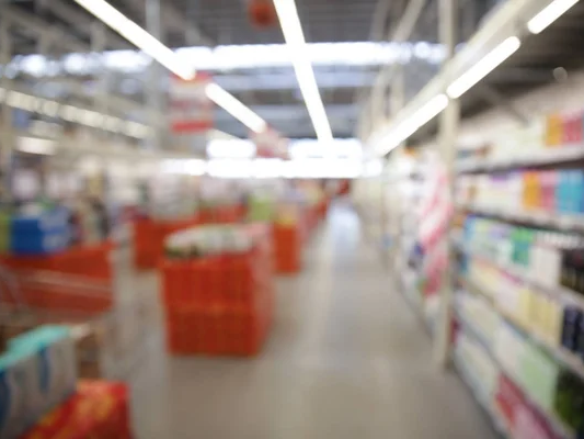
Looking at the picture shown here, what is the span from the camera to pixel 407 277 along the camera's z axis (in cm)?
702

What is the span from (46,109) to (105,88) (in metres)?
1.41

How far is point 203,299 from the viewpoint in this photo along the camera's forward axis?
4620mm

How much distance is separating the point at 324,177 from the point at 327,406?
104 feet

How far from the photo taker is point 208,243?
4.81 m

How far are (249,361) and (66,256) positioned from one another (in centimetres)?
295

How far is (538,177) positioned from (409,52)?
533cm

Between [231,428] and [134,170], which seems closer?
[231,428]

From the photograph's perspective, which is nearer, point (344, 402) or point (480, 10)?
point (344, 402)

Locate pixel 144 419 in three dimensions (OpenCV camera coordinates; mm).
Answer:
(-1165, 1577, 3417)

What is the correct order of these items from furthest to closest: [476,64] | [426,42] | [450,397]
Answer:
[426,42] > [450,397] > [476,64]

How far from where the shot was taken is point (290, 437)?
10.4 ft

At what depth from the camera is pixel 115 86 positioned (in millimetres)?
13869

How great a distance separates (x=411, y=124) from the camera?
6216 millimetres

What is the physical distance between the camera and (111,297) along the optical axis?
5.24 meters

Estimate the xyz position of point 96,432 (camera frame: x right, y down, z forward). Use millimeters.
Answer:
(-1077, 1179, 2404)

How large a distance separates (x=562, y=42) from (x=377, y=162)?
987 centimetres

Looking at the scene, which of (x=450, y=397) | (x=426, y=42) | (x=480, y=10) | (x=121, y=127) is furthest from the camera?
(x=121, y=127)

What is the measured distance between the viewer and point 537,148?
2.83m

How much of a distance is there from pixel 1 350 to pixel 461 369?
3.98 m

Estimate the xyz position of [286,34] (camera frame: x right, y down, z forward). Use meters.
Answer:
(-0.05, -1.76, 4.08)

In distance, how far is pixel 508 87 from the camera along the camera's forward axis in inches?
194
